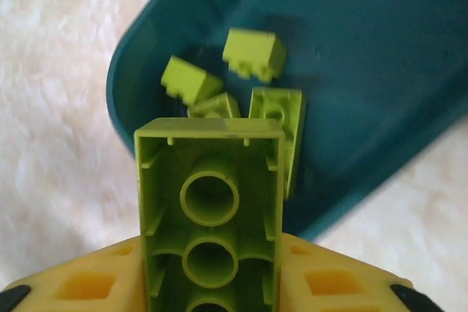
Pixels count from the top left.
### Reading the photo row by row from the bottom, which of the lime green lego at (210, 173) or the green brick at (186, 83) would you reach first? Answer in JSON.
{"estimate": "the lime green lego"}

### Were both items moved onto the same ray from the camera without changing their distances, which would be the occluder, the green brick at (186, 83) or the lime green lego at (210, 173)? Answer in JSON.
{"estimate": "the lime green lego"}

